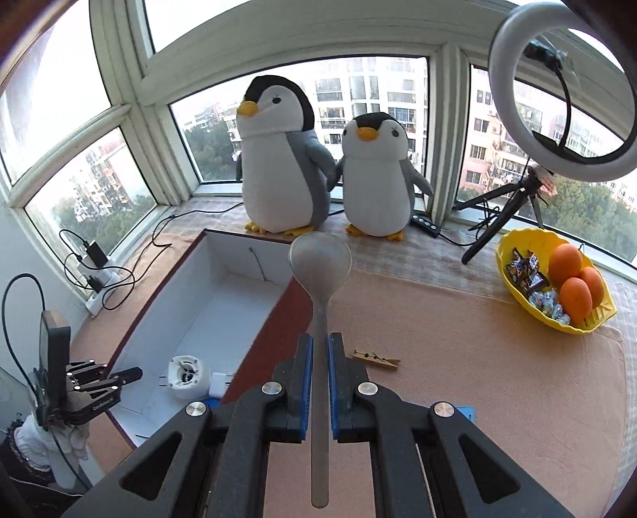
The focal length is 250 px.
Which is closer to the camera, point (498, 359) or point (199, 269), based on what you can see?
point (498, 359)

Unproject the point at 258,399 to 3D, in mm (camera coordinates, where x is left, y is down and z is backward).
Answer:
(19, 39, -69)

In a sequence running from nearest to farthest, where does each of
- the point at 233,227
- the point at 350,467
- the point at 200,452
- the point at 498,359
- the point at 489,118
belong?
the point at 200,452
the point at 350,467
the point at 498,359
the point at 489,118
the point at 233,227

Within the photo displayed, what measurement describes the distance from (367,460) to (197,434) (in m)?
0.241

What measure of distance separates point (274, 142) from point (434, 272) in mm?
332

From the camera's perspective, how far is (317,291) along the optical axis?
13.3cm

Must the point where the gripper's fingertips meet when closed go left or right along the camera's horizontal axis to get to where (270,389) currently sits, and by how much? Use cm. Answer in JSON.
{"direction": "left", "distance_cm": 1.8}

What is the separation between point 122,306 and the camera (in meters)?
0.417

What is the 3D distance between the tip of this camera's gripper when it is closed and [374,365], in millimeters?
185

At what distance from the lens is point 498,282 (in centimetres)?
32.8

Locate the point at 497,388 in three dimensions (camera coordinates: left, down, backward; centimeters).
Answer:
(-22.7, 14.3, -22.8)

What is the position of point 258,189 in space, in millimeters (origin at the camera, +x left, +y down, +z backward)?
(111, -158, -415)

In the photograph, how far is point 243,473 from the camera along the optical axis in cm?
4.0

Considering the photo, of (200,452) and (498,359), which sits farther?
(498,359)

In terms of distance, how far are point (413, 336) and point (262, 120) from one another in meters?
0.389

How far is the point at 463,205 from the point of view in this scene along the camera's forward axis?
0.396m

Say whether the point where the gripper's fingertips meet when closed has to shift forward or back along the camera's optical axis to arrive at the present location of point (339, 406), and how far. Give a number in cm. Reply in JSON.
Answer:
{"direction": "back", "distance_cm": 6.0}

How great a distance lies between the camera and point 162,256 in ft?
1.640

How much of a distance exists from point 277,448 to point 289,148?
42.3 centimetres

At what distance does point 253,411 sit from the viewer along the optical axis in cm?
6.3

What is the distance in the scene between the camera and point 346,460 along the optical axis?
0.215 metres

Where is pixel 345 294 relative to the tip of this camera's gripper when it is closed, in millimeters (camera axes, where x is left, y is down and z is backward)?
(-38, -10, -230)

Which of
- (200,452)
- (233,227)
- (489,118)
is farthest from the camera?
(233,227)

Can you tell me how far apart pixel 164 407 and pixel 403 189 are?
492 mm

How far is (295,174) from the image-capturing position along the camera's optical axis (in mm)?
384

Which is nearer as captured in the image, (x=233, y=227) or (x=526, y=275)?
(x=526, y=275)

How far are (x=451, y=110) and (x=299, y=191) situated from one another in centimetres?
28.9
